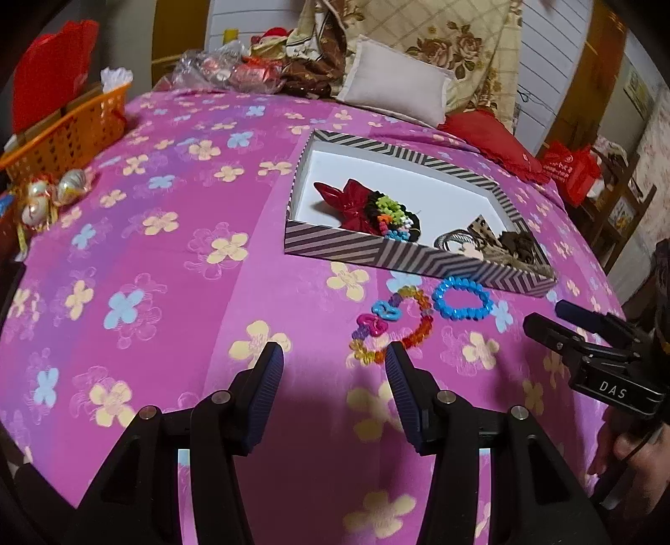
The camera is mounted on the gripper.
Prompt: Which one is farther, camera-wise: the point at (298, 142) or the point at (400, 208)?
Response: The point at (298, 142)

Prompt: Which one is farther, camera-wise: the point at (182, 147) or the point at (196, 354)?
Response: The point at (182, 147)

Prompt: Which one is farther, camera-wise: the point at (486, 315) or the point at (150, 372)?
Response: The point at (486, 315)

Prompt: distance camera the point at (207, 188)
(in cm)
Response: 26 cm

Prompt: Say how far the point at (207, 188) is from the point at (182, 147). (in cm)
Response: 12 cm

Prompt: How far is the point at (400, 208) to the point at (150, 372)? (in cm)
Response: 27 cm

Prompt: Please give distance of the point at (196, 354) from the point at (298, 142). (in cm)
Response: 34 cm

